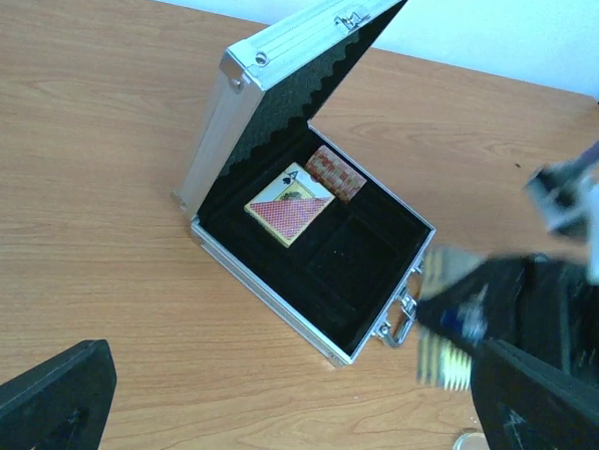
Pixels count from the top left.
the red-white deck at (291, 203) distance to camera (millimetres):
436
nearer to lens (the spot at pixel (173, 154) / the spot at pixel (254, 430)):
spot at pixel (254, 430)
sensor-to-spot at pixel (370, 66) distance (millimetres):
646
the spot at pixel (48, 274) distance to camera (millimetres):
349
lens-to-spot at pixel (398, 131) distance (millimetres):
589
